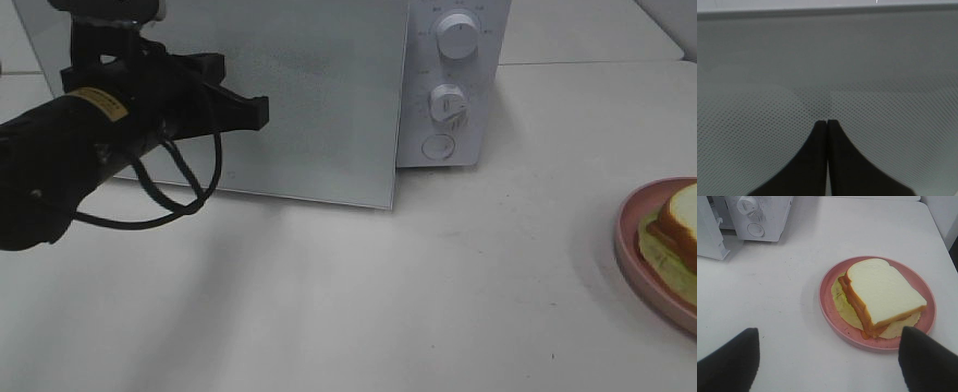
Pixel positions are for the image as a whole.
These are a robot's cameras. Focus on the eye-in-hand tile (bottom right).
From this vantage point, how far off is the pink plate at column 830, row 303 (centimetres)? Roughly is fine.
42 centimetres.
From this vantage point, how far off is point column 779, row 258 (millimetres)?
509 millimetres.
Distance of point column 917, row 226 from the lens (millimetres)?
600 millimetres.
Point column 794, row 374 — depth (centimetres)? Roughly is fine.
35 centimetres.
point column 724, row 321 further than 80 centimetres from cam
No.
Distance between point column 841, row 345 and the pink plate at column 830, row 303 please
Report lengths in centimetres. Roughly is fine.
8 centimetres.
